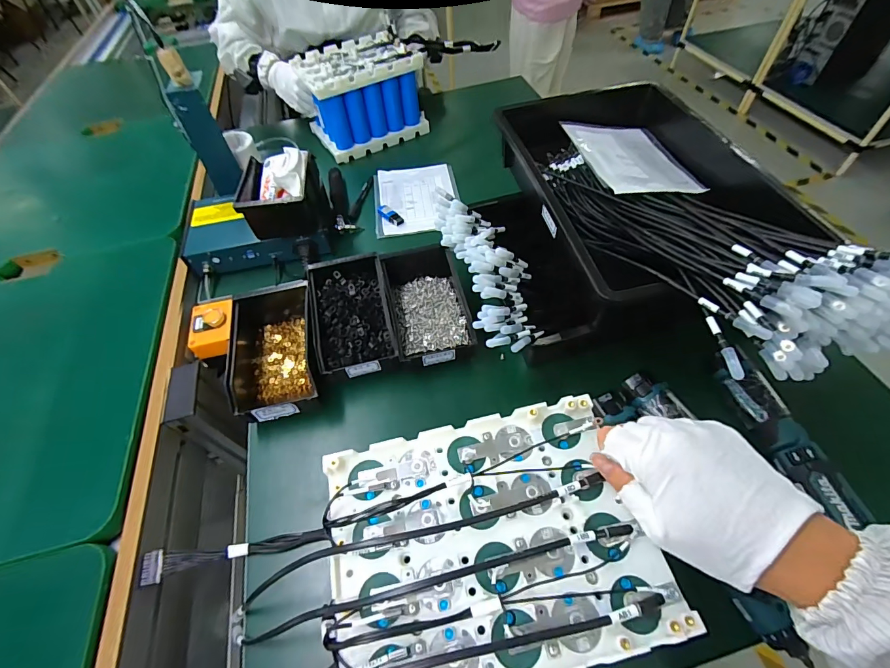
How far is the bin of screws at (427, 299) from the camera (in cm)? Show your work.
Edge pixels: (414, 249), (441, 363)
Physical span ≈ 17.0 cm
Span in pixels = √((441 − 414)² + (363 − 249)²) = 117 px
Focal length ≈ 400 px
Depth = focal length × physical span ÷ span in pixels = 400 × 17.0 ÷ 117 = 58.1 cm
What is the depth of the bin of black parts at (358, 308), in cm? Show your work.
Edge pixels: (337, 259), (362, 374)
Physical span ≈ 16.6 cm
Span in pixels = √((362 − 337)² + (374 − 259)²) = 118 px
Depth = focal length × physical span ÷ span in pixels = 400 × 16.6 ÷ 118 = 56.3 cm
